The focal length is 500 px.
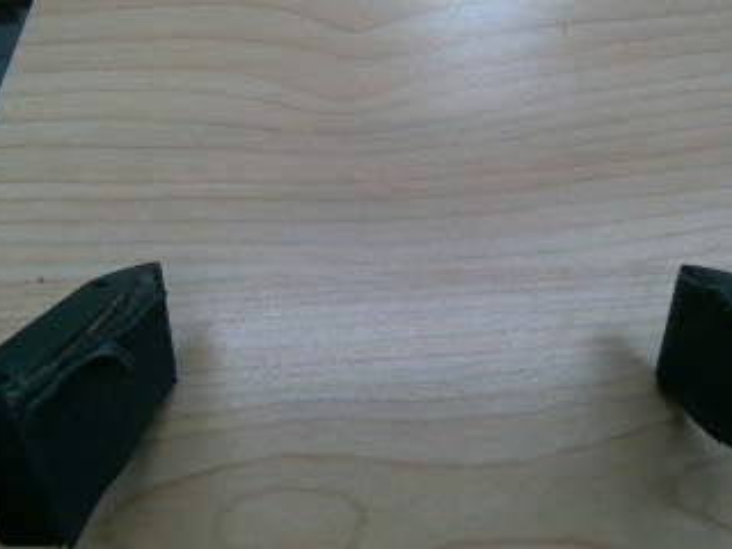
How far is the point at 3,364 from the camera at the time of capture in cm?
6.2

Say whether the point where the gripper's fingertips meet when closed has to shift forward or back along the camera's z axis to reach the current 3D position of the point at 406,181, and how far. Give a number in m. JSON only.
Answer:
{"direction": "forward", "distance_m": 0.039}

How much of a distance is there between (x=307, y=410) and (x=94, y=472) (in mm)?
56

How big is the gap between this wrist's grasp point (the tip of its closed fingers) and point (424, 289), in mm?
24

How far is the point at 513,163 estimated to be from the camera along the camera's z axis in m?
0.154

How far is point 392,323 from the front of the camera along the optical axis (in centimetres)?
13.2

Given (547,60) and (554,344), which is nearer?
(554,344)

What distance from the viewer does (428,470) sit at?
11.6 centimetres

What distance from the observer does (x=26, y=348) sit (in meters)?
0.066

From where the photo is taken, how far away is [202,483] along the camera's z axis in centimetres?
11.5

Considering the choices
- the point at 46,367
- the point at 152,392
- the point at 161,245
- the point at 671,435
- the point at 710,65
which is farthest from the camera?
the point at 710,65

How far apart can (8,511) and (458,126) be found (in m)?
0.147

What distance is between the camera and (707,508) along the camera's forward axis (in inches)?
4.40

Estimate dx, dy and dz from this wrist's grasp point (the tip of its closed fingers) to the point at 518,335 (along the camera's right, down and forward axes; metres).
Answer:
(0.030, 0.009, 0.017)

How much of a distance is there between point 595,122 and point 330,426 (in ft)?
0.417

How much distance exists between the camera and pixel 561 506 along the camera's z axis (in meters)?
0.112

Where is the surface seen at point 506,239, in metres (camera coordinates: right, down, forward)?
(0.040, -0.010, 0.142)

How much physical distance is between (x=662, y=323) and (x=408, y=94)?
104mm

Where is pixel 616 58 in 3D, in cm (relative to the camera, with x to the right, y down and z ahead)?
(8.9, -7.6, 17.4)

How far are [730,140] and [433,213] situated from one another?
0.331 ft

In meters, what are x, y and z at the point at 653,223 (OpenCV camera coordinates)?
(0.084, -0.015, 0.145)

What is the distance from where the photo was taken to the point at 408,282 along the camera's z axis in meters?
0.137

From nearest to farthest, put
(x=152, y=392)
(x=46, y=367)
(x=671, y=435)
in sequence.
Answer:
(x=46, y=367), (x=152, y=392), (x=671, y=435)

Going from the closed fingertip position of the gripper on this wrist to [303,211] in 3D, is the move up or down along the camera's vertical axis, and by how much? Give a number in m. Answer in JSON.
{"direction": "up", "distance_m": 0.025}

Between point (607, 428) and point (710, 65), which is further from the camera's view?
point (710, 65)

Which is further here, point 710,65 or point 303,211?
point 710,65

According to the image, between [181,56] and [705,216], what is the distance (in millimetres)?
180
